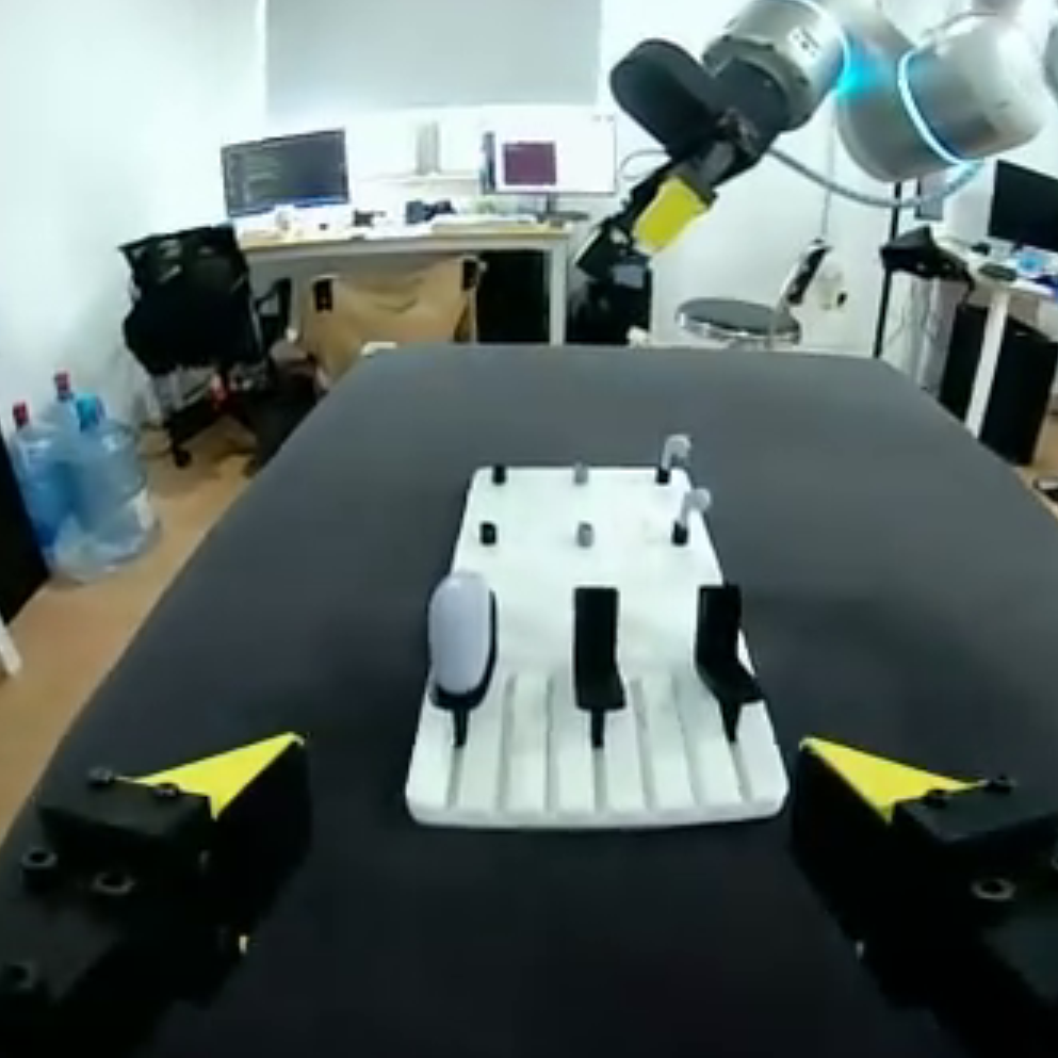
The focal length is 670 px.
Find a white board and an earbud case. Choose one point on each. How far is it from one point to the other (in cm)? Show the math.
White board: at (513, 759), depth ≈ 26.9 cm
Earbud case: at (461, 634), depth ≈ 27.5 cm
Gap in the image plane ≈ 5.7 cm
Depth gap = 27.5 − 26.9 = 0.6 cm
Distance = √(gap in the image plane² + depth gap²) = √(5.7² + 0.6²) = 5.7 cm
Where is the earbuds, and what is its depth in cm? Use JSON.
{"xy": [676, 458], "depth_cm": 48.2}
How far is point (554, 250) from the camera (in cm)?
235.6
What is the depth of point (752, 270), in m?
2.881
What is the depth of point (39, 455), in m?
1.521
